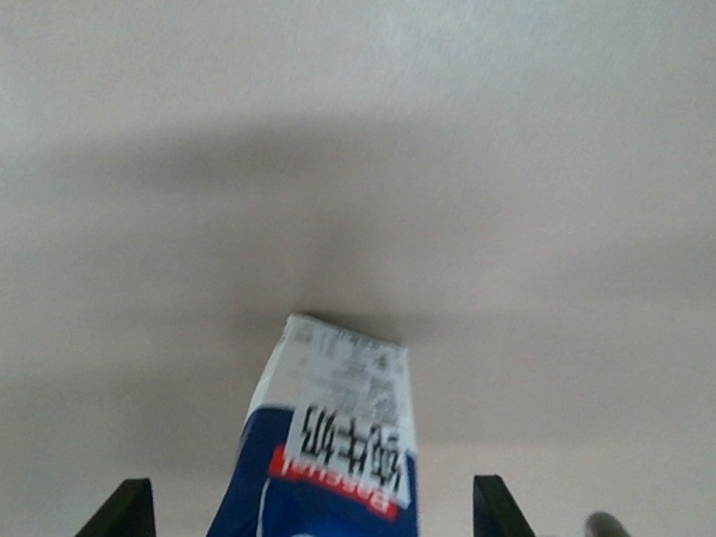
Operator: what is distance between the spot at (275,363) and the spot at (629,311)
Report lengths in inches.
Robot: About 8.2 inches apart.
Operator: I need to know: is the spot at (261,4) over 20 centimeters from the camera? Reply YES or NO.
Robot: YES
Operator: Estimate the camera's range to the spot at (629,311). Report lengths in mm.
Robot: Its depth is about 320 millimeters.
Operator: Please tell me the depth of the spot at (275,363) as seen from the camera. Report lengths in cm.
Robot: Its depth is about 26.7 centimeters.
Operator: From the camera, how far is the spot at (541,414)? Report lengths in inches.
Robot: That's 13.4 inches.
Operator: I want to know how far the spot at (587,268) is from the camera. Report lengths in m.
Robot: I'd estimate 0.311 meters.
